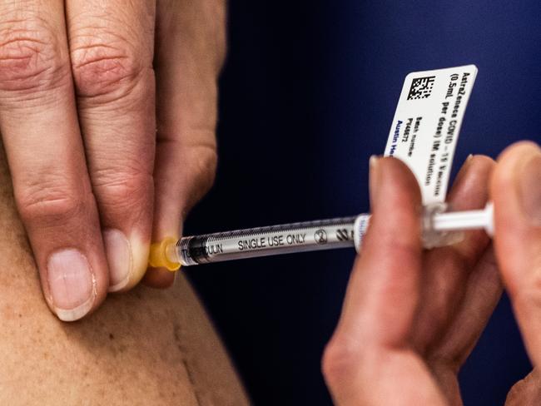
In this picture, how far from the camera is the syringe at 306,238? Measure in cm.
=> The depth is 28.3 centimetres.
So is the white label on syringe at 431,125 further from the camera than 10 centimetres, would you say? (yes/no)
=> Yes
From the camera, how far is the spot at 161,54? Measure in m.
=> Maybe 0.331 metres.
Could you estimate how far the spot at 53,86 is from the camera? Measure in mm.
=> Approximately 277 millimetres.
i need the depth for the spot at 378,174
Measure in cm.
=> The spot at 378,174 sits about 23.7 centimetres away.
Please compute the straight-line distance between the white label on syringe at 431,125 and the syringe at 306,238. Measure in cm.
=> My estimate is 4.8 centimetres.
